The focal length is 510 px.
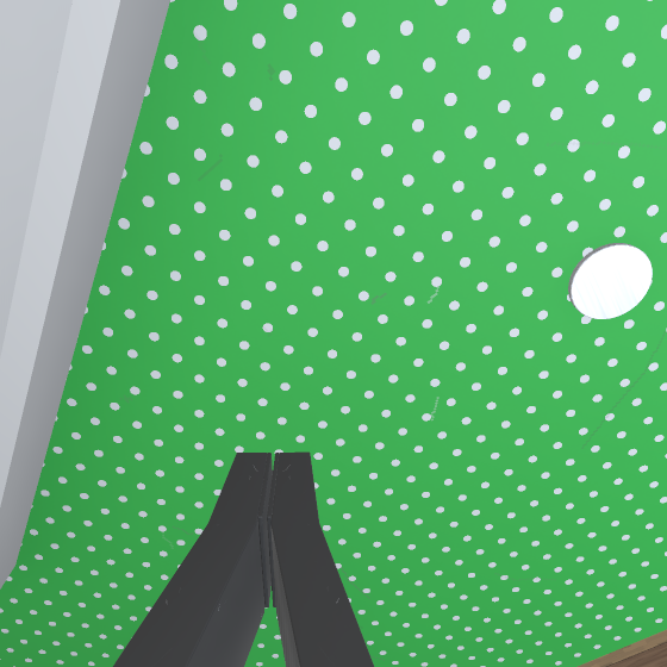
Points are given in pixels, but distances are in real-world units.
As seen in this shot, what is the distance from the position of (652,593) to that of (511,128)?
0.631 feet

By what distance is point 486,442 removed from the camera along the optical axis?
0.548 feet

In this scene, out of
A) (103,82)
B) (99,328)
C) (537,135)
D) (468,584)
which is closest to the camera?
(103,82)

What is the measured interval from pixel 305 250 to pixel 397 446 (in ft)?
0.24

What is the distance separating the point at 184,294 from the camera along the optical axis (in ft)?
0.47

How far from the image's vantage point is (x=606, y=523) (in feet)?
0.61

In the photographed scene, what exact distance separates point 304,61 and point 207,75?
0.02 m

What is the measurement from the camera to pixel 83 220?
11.3 cm

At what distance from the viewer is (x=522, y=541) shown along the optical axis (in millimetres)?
188

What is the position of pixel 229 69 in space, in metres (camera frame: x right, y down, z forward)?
(-0.024, -0.061, 0.117)

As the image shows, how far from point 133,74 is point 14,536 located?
0.15 metres

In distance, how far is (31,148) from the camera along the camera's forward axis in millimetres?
121

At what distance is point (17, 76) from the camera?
114mm

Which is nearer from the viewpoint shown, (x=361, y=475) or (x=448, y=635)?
(x=361, y=475)

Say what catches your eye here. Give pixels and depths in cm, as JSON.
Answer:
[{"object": "coin", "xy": [610, 281], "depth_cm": 14.0}]

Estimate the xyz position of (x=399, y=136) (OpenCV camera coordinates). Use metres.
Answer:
(0.016, -0.048, 0.124)

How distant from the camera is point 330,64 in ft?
0.38

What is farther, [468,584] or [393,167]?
[468,584]
